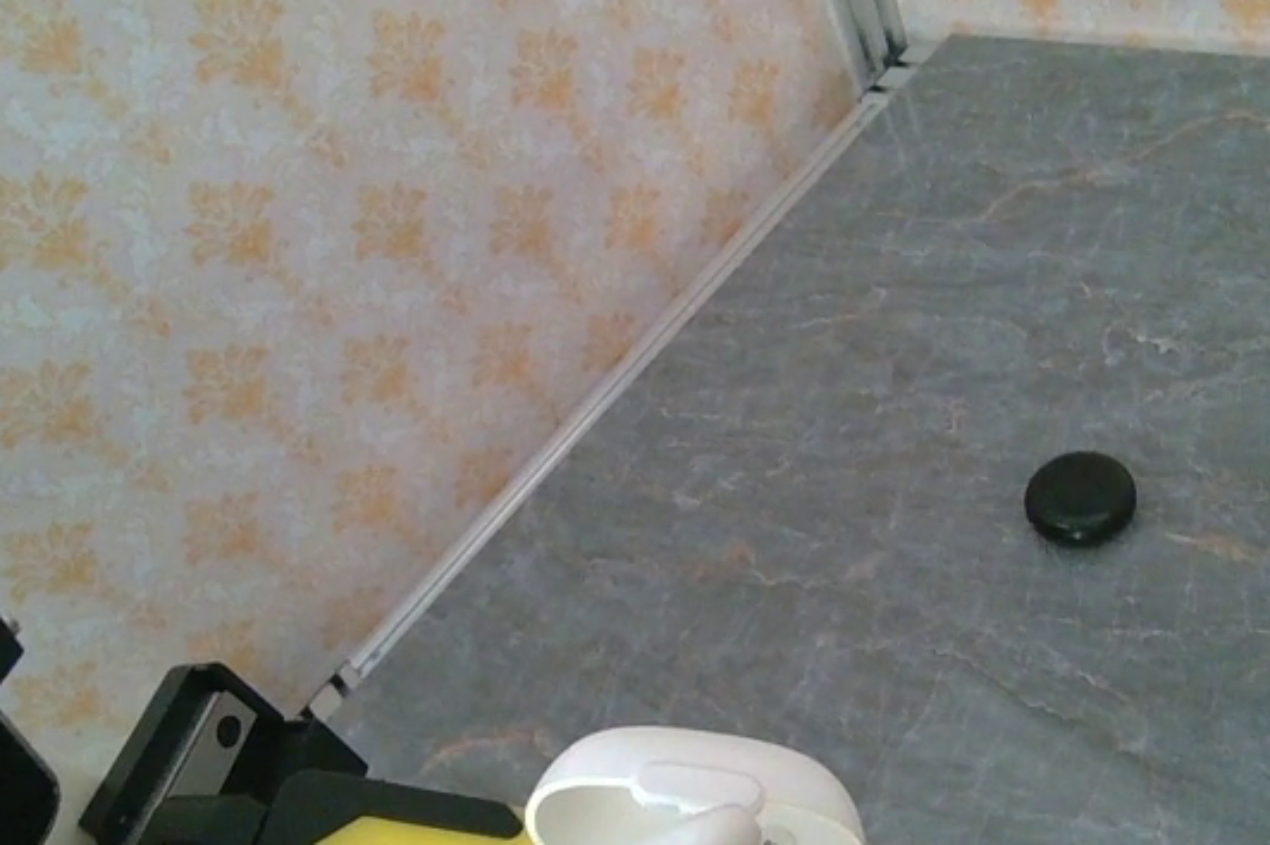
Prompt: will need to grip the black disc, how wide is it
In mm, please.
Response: ~49 millimetres

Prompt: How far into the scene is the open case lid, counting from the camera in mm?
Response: ~120 millimetres

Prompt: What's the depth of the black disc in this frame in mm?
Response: ~433 millimetres

